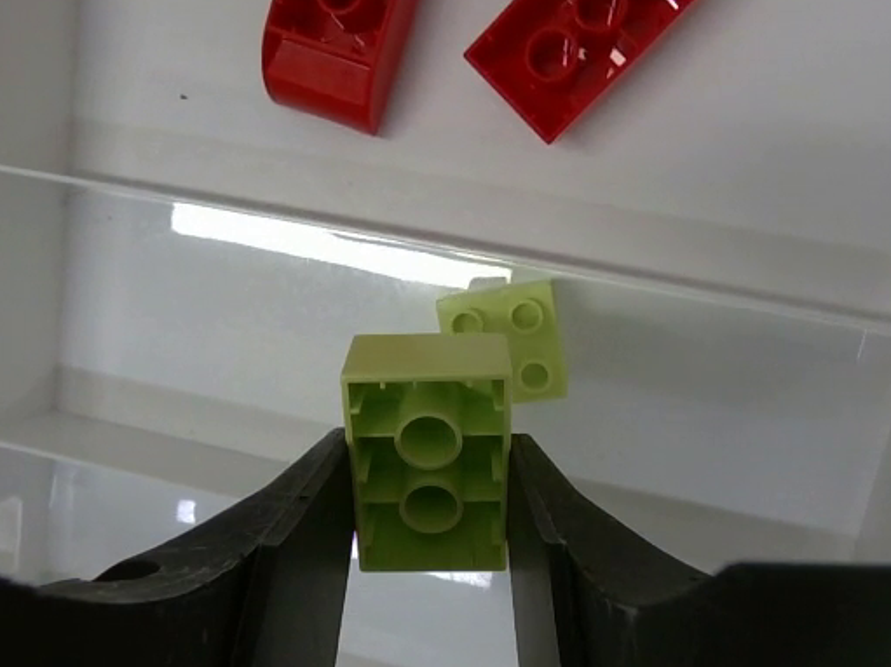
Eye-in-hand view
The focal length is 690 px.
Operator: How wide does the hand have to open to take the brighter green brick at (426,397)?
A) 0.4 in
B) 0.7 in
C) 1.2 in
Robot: C)
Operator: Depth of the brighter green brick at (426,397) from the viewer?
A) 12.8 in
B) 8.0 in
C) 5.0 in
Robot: C)
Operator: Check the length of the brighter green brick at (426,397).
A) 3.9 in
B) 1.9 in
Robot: B)
